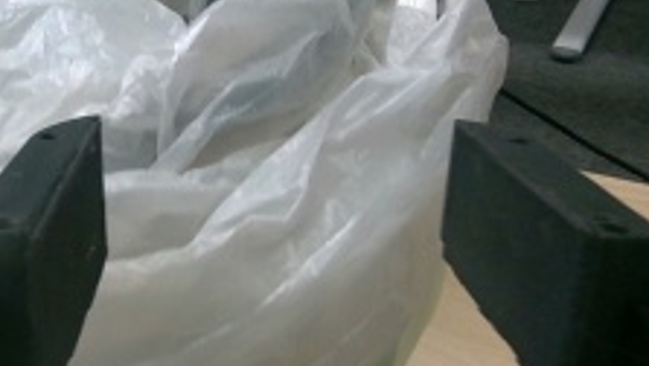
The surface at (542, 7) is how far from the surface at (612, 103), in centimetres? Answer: 46.5
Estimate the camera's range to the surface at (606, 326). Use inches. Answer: 3.1
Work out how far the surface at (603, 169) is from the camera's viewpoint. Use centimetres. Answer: 139.5
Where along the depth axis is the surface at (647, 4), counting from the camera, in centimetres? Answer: 185.5
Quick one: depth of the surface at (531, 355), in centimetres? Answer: 8.8
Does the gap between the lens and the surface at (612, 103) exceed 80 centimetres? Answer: Yes
